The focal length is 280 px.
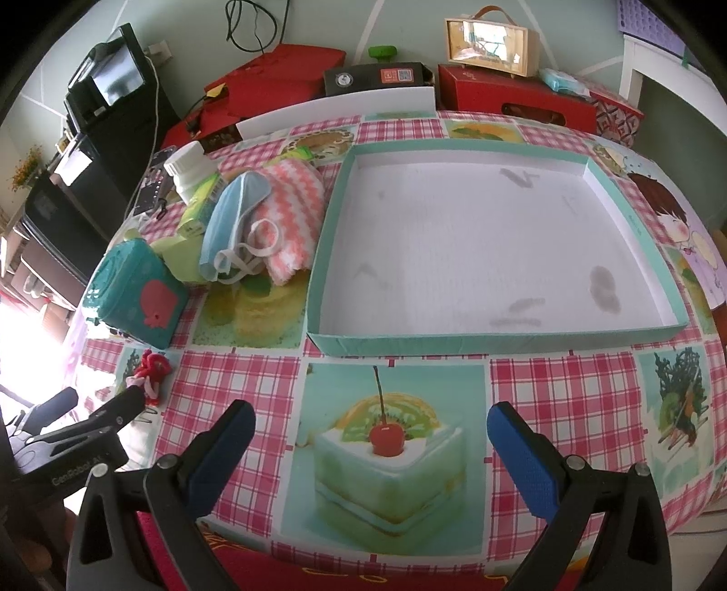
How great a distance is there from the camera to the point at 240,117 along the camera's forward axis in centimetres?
44.0

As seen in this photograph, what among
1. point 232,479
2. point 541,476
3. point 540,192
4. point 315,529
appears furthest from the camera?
point 540,192

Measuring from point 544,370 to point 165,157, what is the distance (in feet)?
2.247

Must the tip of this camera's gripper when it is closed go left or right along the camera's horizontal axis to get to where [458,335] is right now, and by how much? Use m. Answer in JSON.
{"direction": "right", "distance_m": 0.046}

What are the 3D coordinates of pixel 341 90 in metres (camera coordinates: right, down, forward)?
(-0.050, -0.419, 0.380)

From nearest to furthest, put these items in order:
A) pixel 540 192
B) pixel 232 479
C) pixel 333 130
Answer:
pixel 232 479, pixel 540 192, pixel 333 130

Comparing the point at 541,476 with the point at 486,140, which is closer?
the point at 541,476

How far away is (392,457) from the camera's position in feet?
0.471

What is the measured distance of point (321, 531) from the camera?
0.124m

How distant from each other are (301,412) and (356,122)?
0.422m

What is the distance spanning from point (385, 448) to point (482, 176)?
0.881 ft

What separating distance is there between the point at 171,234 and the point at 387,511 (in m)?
0.414

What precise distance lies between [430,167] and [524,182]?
0.105 m

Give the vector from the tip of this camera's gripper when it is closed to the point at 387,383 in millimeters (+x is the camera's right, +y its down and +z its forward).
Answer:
(10, 2, 38)

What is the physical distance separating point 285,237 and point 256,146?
0.342 m

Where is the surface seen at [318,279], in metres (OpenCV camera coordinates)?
(-0.033, -0.027, 0.183)

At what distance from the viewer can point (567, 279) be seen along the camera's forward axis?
17.4 cm

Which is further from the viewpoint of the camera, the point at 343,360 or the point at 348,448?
the point at 343,360

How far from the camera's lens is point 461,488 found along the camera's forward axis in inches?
4.97

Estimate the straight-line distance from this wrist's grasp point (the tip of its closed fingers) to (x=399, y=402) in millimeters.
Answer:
37

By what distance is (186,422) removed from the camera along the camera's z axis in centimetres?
17.4

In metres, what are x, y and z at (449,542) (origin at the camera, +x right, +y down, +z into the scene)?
(0.044, 0.120, 0.110)

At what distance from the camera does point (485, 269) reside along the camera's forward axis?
192 mm

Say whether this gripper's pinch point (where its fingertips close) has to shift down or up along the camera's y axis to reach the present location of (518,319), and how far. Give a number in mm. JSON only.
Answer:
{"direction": "up", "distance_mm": 37}

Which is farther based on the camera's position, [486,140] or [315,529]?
[486,140]

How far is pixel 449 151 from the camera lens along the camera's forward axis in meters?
0.258

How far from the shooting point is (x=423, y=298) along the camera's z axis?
189 mm
